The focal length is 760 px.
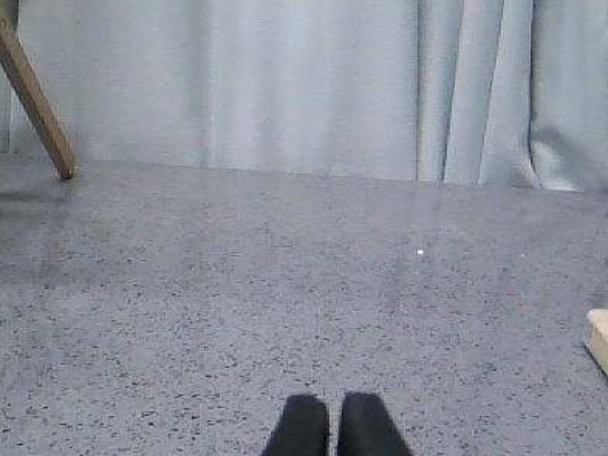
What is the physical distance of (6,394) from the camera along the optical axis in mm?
325

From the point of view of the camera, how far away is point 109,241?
0.507 m

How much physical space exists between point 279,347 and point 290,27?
0.381 m

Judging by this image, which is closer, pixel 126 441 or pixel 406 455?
pixel 406 455

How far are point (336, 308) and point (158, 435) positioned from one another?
14.8cm

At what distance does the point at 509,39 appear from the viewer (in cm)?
65.8

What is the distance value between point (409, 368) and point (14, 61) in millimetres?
323

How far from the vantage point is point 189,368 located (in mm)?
351

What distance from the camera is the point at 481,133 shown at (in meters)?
0.693

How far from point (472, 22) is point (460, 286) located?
0.292 metres

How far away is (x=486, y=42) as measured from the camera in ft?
2.176

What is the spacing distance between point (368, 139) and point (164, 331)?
0.368m

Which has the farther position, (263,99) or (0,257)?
(263,99)

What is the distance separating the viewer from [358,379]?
349 mm

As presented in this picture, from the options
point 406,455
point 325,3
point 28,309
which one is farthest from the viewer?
point 325,3

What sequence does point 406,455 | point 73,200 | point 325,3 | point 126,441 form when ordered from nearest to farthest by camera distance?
point 406,455 → point 126,441 → point 73,200 → point 325,3

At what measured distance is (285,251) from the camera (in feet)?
1.662

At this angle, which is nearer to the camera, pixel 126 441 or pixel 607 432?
pixel 126 441

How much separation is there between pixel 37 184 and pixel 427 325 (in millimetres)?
362

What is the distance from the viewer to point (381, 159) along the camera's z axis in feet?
2.323

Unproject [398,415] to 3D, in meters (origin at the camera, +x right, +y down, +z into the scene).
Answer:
(0.040, 0.079, 0.322)

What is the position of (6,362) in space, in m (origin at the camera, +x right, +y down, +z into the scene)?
(-0.133, 0.060, 0.350)

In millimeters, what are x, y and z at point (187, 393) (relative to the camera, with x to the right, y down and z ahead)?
(-50, 71, 331)
